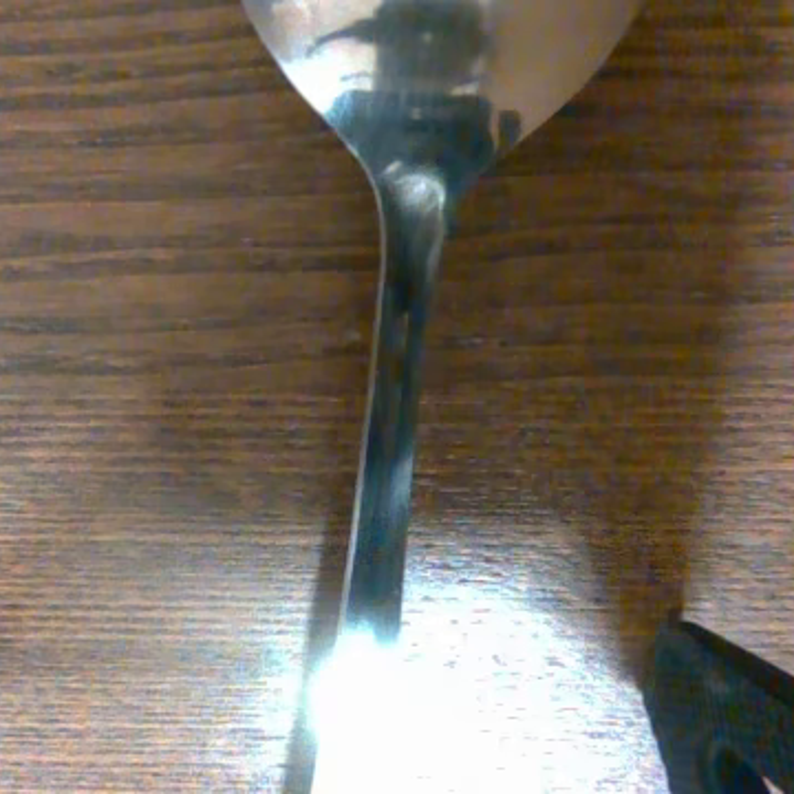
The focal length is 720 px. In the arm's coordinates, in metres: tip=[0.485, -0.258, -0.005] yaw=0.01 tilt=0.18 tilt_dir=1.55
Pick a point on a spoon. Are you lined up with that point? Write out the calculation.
Spoon: at (437, 78)
Spot straight below the gripper: (294, 648)
Gap right in the image ≈ 0.013 m
Gap up in the image ≈ 0.069 m
Image right, in the arm's axes = (cos(yaw), sin(yaw)) = (cos(0.01), sin(0.01)) = (1.000, 0.010)
Image up, in the arm's axes = (-sin(yaw), cos(yaw)) = (-0.010, 1.000)
Move = gap right × image right + gap up × image up = 0.013 × (1.000, 0.010) + 0.069 × (-0.010, 1.000) = (0.012, 0.069) m
New position = tip + move = (0.485, -0.258) + (0.012, 0.069) = (0.497, -0.189) m
Length of the move = √(0.012² + 0.069²) = 0.070 m
Lined up (within 0.02 m)? 0.070 ≥ 0.02, so no
